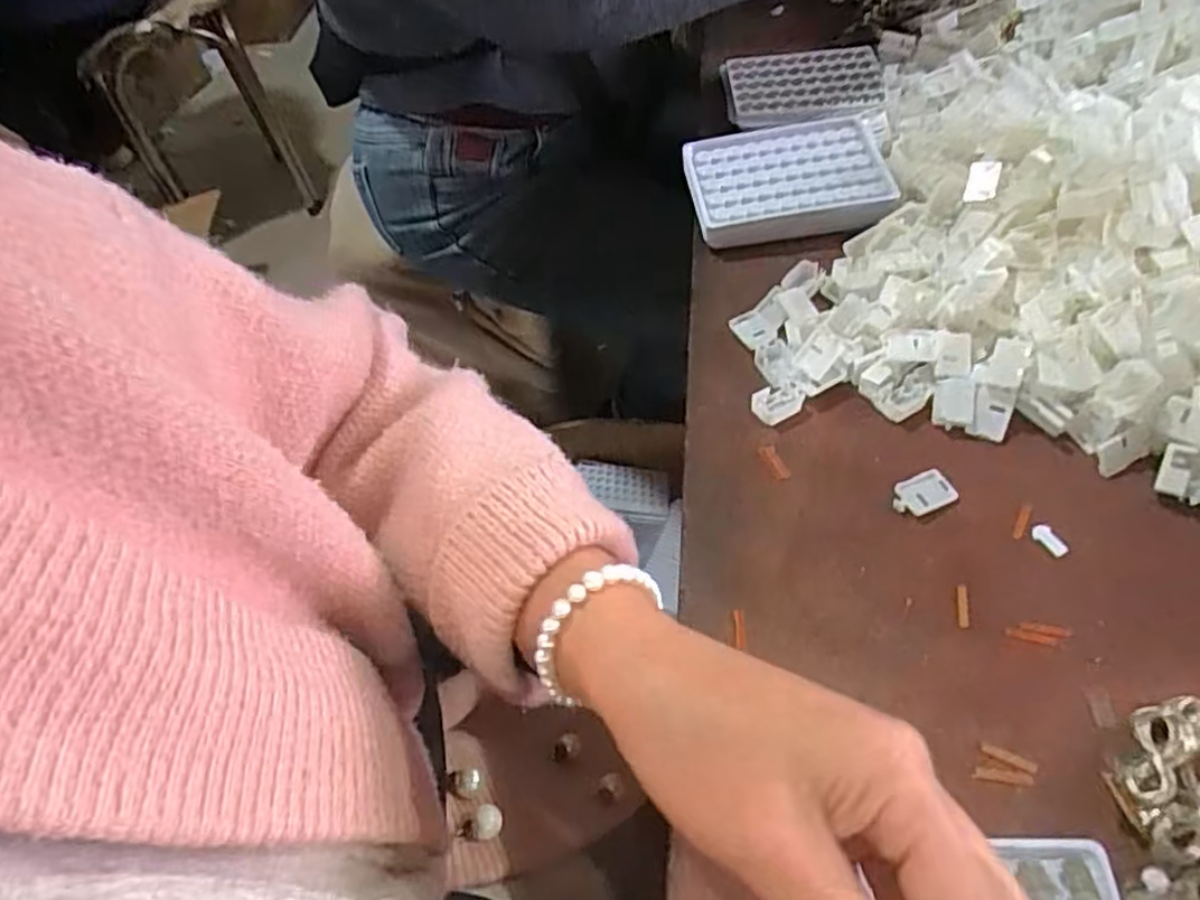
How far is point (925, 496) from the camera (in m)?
0.392
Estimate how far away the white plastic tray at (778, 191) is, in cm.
53.4
